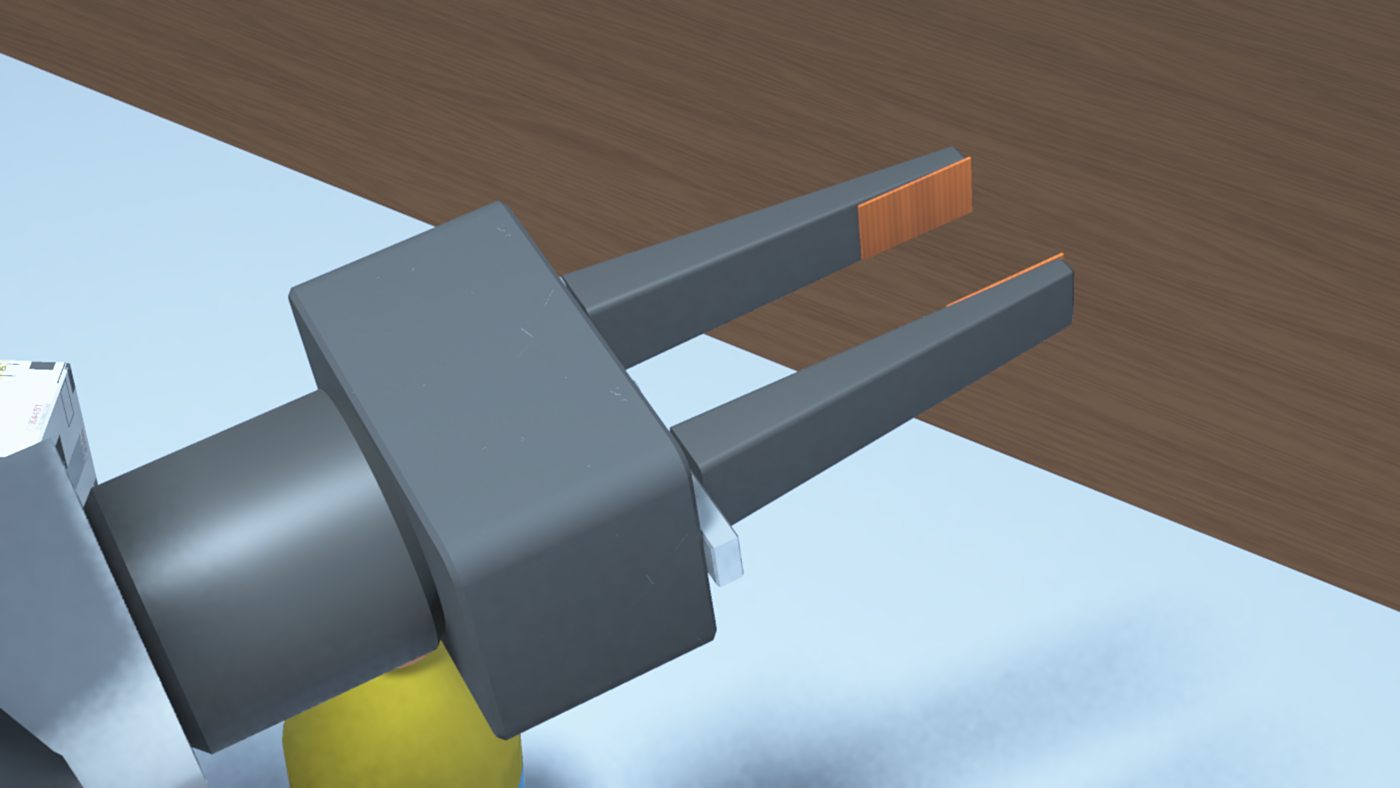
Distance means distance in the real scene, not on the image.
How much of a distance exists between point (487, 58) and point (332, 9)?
0.179 metres

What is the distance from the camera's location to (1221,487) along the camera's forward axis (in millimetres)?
1807

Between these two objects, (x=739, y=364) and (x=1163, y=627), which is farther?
(x=739, y=364)

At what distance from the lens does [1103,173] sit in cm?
210.7

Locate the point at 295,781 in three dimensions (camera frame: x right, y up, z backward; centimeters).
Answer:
(-11.4, -10.9, -65.8)

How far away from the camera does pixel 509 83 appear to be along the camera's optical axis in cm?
220.6

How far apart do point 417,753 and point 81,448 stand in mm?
179

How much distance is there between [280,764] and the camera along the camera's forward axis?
82.1 centimetres

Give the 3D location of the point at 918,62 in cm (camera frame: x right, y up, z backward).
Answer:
(20.9, 31.7, -223.7)

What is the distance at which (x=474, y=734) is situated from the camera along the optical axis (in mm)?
653

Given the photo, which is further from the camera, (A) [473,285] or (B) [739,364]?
(B) [739,364]

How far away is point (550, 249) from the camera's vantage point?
2021 mm

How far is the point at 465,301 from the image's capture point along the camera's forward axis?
1.519ft

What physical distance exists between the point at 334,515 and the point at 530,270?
66mm

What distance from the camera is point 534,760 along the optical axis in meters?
0.823

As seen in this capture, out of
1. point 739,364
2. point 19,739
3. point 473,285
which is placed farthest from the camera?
point 739,364

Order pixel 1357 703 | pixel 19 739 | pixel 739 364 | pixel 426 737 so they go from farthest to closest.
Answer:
pixel 739 364 → pixel 1357 703 → pixel 426 737 → pixel 19 739

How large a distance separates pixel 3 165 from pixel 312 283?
66.0cm

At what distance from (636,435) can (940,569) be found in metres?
0.474

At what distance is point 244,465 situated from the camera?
441mm

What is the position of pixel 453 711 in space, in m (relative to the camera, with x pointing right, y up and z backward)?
(-0.068, -0.088, -0.648)

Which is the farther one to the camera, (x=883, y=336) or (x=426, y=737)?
(x=426, y=737)

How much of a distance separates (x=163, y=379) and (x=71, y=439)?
23.5 cm
